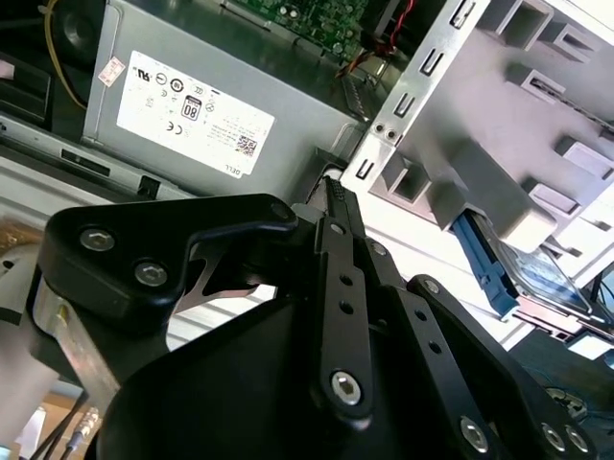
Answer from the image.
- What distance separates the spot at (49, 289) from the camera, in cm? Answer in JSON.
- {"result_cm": 7.8}
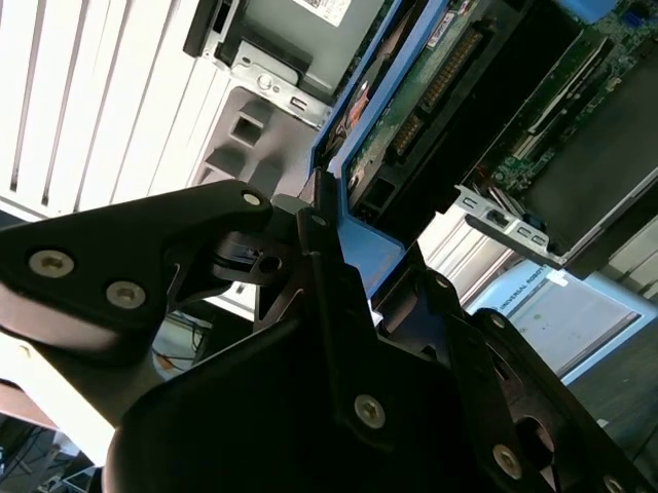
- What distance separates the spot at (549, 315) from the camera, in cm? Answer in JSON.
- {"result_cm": 54.3}
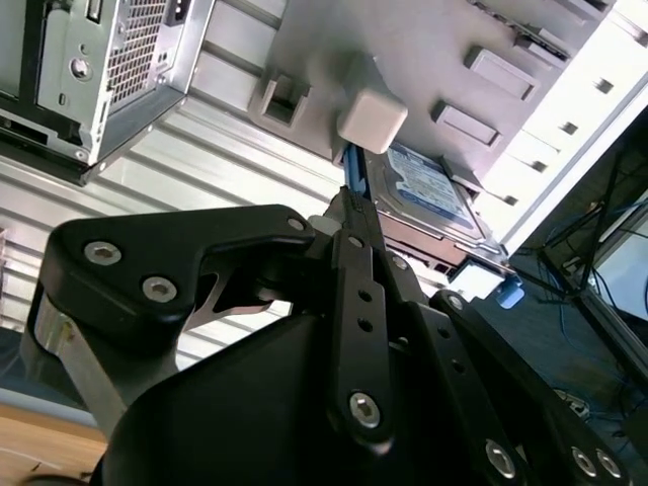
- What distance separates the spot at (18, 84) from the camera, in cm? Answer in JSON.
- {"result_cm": 18.4}
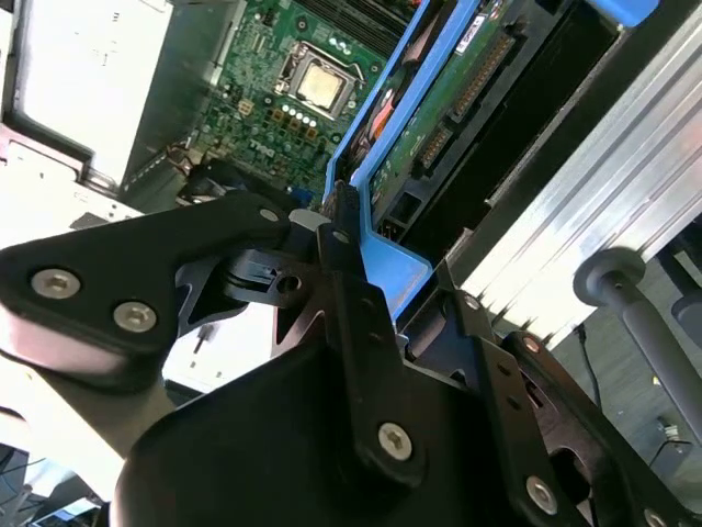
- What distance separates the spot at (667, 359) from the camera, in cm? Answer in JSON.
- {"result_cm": 44.5}
